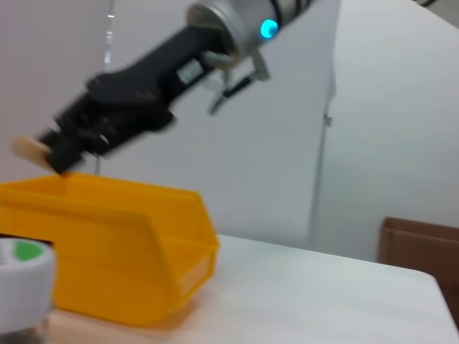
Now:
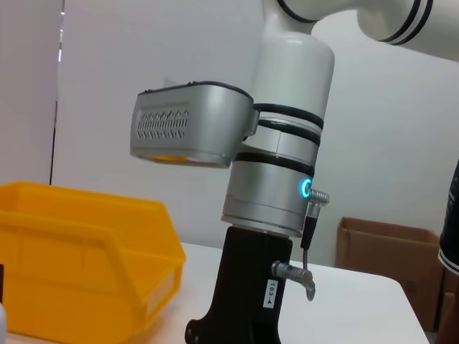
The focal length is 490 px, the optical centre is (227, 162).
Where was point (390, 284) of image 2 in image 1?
[424, 279]
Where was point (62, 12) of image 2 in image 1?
[109, 15]
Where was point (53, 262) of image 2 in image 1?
[97, 243]
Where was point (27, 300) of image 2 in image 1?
[73, 279]
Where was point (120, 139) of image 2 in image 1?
[161, 134]
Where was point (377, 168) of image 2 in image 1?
[422, 167]
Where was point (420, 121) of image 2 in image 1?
out of view
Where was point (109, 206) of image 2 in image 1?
[148, 195]
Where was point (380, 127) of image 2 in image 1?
[425, 125]
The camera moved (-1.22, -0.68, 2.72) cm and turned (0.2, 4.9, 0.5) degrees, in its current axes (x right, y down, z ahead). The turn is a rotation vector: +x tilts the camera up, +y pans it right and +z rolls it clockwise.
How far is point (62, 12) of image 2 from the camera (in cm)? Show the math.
Match in image 1: (109, 15)
Lens distortion: small
Corrected for the turn = (109, 15) rotated by (-0.2, -4.9, -0.5) degrees = (62, 14)
Shift in y = 14 - 12 = 2 px, too small to triangulate
Depth by eye: about 84.6 cm
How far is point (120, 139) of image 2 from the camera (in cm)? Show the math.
Match in image 1: (161, 134)
Lens distortion: small
Corrected for the turn = (161, 134) rotated by (-0.2, -4.9, -0.5) degrees = (118, 136)
Shift in y = 136 - 139 = -3 px, too small to triangulate
Depth by eye: about 86.5 cm
